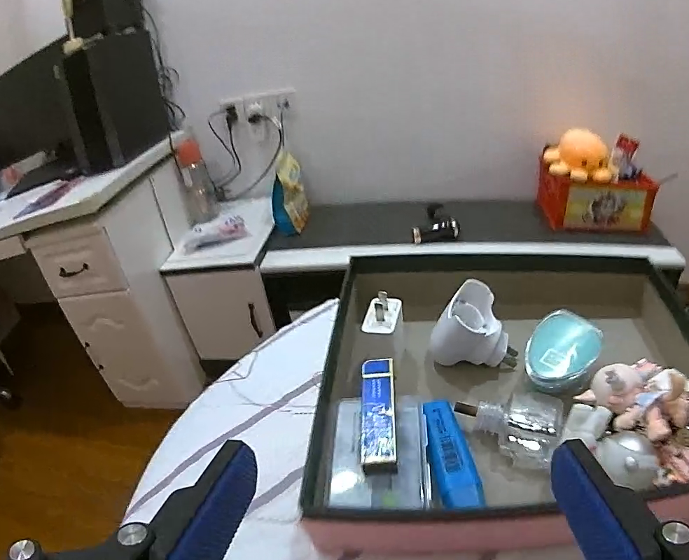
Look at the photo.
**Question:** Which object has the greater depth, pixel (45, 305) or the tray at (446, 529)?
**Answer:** pixel (45, 305)

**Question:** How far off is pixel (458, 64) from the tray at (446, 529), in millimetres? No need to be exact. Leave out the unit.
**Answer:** 1217

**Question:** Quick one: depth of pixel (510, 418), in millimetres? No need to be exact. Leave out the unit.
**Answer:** 272

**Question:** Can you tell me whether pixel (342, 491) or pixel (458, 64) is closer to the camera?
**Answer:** pixel (342, 491)

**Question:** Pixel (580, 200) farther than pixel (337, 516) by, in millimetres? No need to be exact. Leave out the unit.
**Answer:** 863

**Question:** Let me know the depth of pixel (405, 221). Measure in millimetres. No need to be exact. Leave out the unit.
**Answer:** 1235

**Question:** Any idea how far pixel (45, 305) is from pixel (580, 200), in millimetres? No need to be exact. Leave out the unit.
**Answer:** 2435

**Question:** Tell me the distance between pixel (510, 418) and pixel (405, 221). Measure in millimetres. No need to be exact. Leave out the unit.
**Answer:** 1001

